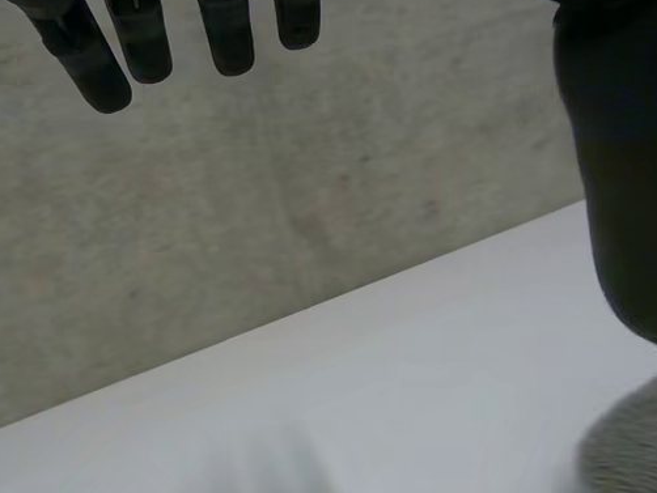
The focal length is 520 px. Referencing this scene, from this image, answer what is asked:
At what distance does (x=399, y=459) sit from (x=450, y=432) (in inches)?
1.60

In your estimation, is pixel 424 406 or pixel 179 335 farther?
pixel 179 335

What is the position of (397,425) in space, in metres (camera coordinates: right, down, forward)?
(0.050, 0.130, 0.377)

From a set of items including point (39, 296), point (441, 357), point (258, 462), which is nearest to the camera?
point (258, 462)

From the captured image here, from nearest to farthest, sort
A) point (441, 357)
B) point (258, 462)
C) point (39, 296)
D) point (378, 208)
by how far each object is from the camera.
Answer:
point (258, 462) → point (441, 357) → point (39, 296) → point (378, 208)

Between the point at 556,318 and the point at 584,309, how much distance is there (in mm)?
29

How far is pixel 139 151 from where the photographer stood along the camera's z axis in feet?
2.026

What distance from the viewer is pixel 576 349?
1.339ft

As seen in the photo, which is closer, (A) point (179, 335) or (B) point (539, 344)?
(B) point (539, 344)

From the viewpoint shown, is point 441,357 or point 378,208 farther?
point 378,208

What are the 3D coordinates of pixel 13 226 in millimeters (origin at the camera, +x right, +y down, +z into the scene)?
(-370, -23, 587)

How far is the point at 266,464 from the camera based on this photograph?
1.235 ft

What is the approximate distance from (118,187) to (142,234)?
0.210 ft

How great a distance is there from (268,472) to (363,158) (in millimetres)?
449

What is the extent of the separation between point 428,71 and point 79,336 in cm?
58.0

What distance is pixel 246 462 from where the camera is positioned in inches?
15.26

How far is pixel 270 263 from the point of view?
0.684 metres

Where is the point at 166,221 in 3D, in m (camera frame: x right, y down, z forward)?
(-0.203, -0.031, 0.638)

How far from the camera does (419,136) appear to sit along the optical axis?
0.725 meters

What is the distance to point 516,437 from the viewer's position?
0.330 metres

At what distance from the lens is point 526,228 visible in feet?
2.517

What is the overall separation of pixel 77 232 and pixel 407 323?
403 mm

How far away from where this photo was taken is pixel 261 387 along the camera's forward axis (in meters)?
0.505
